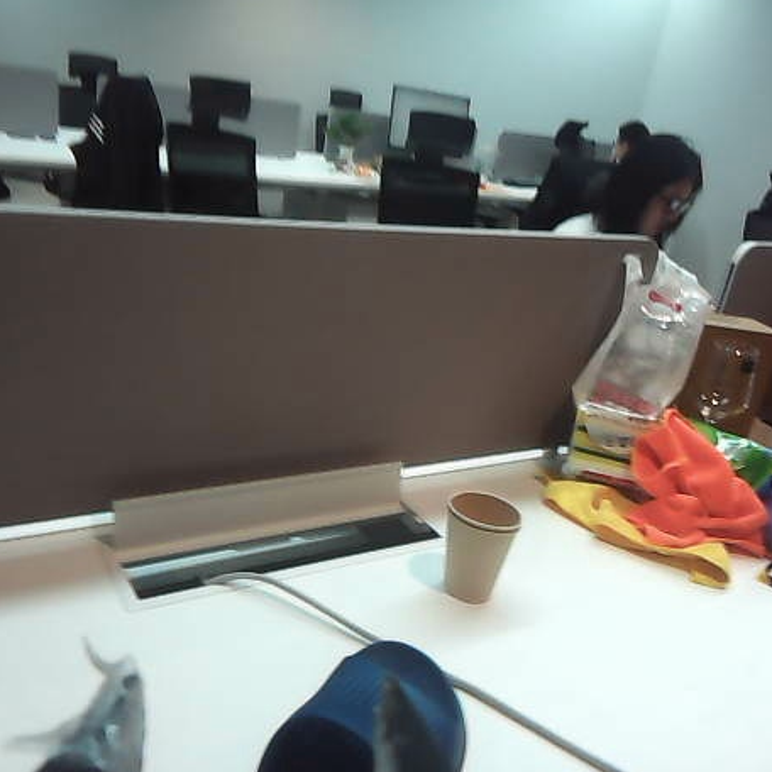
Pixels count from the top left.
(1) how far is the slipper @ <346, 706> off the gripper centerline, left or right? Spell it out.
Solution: Fifteen millimetres right.
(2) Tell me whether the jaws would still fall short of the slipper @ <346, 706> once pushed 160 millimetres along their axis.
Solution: Yep.
